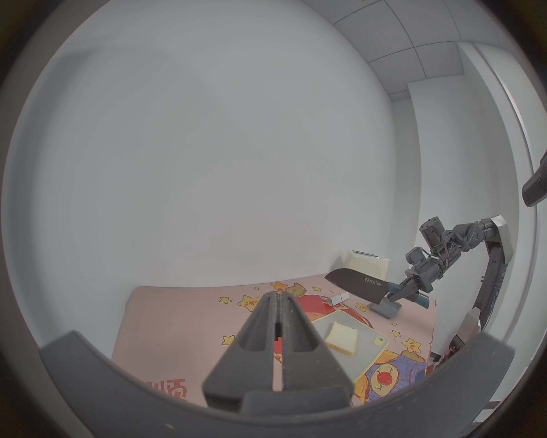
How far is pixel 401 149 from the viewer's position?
129.8 cm

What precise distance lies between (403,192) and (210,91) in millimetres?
1902

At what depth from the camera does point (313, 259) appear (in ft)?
2.363

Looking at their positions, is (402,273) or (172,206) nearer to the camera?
(172,206)

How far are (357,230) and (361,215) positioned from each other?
111mm

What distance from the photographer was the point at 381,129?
107.0 centimetres

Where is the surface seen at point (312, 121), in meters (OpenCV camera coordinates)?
(0.184, -0.457, 0.615)

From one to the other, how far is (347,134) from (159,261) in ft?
3.594

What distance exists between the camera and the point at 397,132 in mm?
1311

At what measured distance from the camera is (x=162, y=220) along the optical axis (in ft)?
1.203

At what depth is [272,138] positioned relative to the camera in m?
0.521

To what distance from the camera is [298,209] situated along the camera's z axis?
0.630 metres

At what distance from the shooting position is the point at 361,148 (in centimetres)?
87.2

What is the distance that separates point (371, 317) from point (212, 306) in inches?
20.22

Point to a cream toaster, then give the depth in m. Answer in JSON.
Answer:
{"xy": [368, 264], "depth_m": 0.663}

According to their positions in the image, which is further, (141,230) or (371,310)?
(371,310)

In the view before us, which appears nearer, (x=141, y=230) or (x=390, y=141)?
(x=141, y=230)

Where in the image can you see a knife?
(358, 283)

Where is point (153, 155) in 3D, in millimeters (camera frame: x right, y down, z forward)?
(-340, -179, 328)
